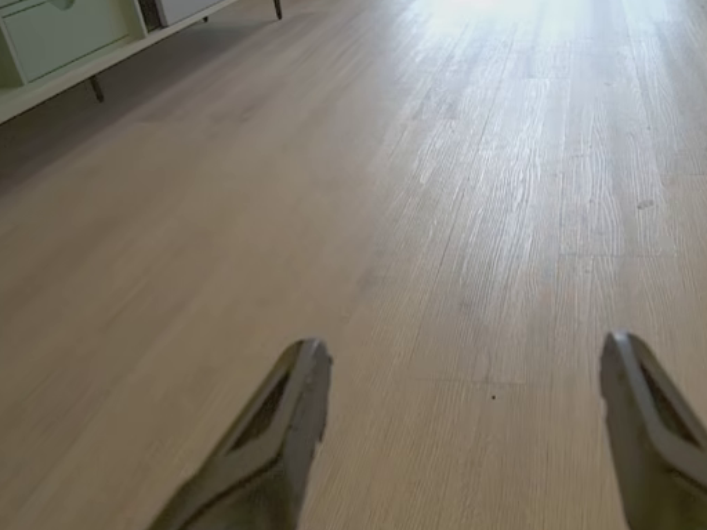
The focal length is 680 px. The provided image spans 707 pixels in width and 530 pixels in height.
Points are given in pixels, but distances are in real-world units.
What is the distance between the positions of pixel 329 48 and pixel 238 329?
1.502 metres

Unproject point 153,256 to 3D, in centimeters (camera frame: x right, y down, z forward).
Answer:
(-33.9, -1.6, 124.2)

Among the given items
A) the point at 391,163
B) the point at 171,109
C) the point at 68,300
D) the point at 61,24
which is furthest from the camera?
the point at 171,109

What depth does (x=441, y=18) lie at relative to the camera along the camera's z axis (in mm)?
2489

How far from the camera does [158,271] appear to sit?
1198 millimetres

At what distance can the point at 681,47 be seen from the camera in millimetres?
1853

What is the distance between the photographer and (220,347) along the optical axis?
39.04 inches

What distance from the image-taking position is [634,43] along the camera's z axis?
1933mm

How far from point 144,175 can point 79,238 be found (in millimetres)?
259

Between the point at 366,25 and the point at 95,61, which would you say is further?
the point at 366,25

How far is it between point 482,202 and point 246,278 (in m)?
0.439

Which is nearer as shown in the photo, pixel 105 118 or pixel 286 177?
pixel 286 177

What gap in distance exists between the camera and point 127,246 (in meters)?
1.293

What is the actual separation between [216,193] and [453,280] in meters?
0.606

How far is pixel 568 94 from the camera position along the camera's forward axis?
163.9 centimetres

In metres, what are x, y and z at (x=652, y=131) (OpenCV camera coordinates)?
(0.641, -0.287, 1.381)

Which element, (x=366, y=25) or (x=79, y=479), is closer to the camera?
(x=79, y=479)

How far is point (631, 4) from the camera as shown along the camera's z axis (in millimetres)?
2314

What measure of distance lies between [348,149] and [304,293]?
54.9 centimetres

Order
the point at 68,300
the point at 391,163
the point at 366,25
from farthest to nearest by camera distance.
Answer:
the point at 366,25 > the point at 391,163 > the point at 68,300

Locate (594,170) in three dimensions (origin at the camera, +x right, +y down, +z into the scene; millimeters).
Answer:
(470, -185, 1275)

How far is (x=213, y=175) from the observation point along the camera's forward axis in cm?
150.8

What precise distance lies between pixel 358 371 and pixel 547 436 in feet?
0.859
